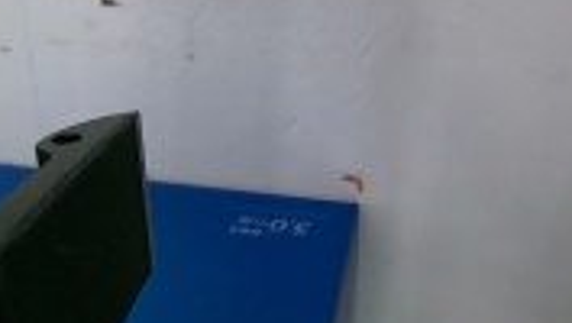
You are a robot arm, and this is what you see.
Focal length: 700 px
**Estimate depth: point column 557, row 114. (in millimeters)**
Around 296 mm.

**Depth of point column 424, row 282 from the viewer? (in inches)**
Its depth is about 13.5 in.

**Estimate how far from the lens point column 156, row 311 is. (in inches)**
Somewhere near 10.1 in.

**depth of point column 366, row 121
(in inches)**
Maybe 12.4 in.

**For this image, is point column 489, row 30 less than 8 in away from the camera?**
No.

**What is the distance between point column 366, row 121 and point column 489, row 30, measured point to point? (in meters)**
I'd say 0.067 m.

